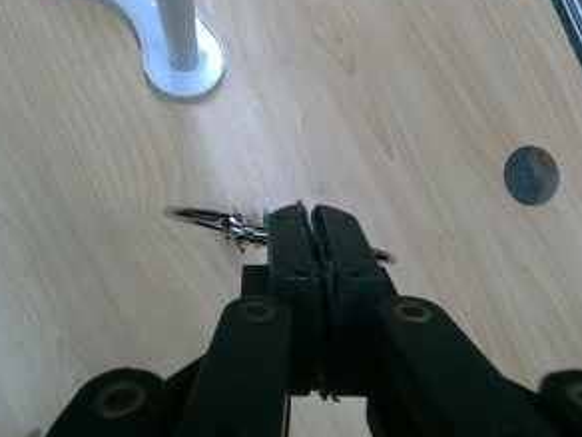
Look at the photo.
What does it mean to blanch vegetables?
Boil briefly, then chill in ice water.

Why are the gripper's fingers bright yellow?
They aren't yellow; the gripper's fingers are black.

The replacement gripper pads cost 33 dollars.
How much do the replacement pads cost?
The replacement pads cost 33 dollars.

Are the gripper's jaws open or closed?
Closed

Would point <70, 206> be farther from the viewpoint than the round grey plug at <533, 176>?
Nope

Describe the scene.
A black gripper reaches over a pale wood-grain surface, with a shiny metal ring-like object at its fingertips. A silver metal base with a post stands at the top left, and a dark round hole or disc is on the right.

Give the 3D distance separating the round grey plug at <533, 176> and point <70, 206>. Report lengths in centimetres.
36.1 centimetres

